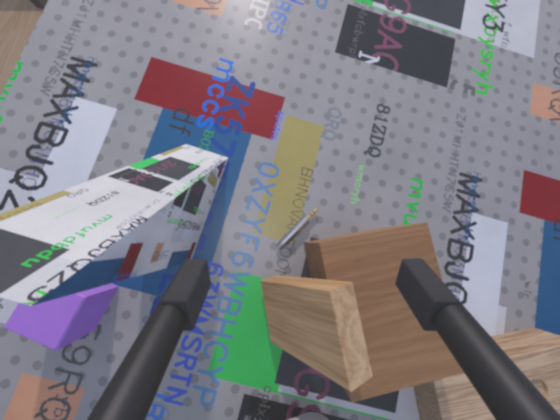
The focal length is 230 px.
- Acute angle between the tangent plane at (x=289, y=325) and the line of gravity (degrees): 26 deg
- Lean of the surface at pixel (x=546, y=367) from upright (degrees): 90 deg
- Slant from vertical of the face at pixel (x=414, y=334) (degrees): 90 deg
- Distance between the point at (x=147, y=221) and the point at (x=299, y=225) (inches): 5.0 in
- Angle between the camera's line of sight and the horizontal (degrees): 81 deg
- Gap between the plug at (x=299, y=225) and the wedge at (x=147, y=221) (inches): 2.7 in
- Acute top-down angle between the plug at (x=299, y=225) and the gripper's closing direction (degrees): 44 deg
